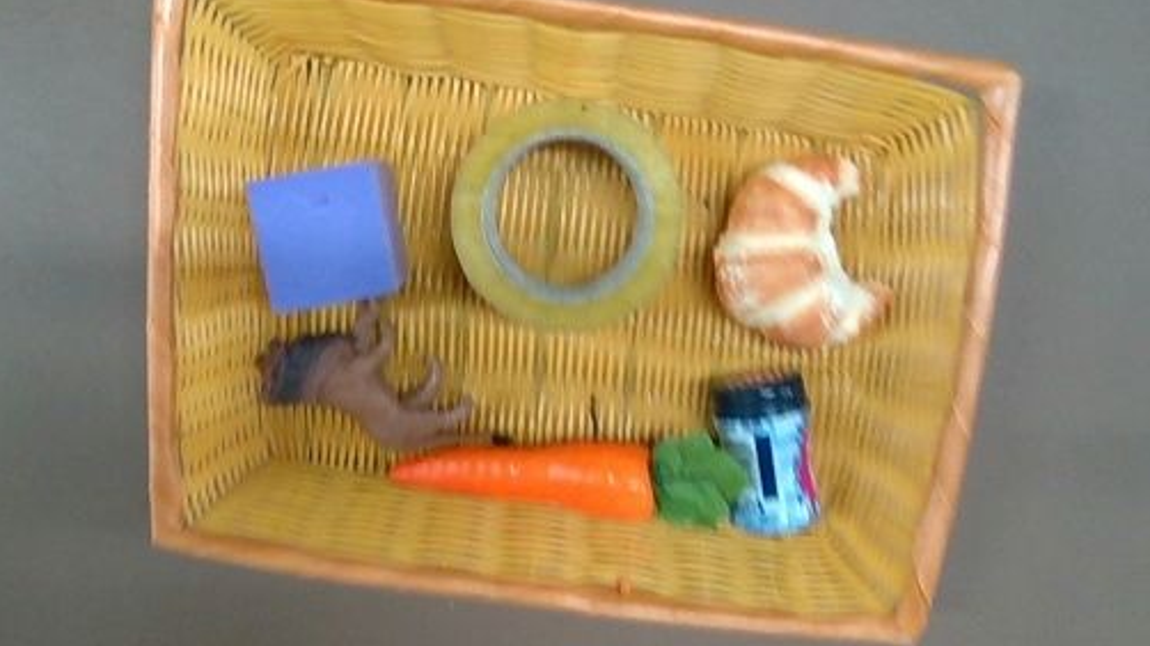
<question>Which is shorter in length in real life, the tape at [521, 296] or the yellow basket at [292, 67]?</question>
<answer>tape</answer>
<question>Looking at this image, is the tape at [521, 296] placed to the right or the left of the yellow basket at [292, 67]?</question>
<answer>right</answer>
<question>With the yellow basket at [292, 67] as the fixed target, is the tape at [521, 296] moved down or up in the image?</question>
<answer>up</answer>
